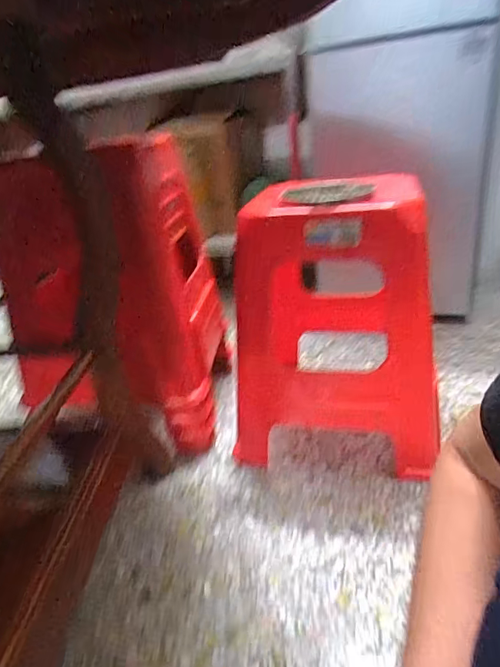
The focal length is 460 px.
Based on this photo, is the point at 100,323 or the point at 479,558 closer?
the point at 479,558

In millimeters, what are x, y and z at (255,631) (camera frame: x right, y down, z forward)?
(6, 357, 552)

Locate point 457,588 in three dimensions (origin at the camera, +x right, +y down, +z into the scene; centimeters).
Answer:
(13.4, 16.4, 29.7)

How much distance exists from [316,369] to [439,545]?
2.604 feet

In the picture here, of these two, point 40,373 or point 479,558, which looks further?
point 40,373

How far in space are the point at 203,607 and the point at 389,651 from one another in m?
0.229

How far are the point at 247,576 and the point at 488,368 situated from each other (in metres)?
0.716

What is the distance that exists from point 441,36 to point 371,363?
2.342 ft

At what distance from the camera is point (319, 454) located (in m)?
0.832

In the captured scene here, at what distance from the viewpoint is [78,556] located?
65.3 centimetres

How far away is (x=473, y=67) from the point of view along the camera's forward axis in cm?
108.7

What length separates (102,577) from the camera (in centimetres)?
64.2

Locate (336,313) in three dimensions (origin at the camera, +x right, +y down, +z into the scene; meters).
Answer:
(0.191, -0.043, 1.019)

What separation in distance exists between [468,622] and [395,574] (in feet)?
1.191

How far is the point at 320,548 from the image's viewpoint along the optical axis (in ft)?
2.139

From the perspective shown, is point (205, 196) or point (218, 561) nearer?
point (218, 561)

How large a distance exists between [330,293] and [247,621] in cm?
61.2

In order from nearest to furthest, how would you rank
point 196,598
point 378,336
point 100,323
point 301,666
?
point 301,666, point 196,598, point 100,323, point 378,336

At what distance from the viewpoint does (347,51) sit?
1.008 meters

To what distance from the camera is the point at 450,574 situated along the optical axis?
30.5 centimetres

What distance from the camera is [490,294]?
1.300 m

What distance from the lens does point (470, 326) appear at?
118.0 centimetres

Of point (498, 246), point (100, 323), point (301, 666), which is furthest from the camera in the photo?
point (498, 246)
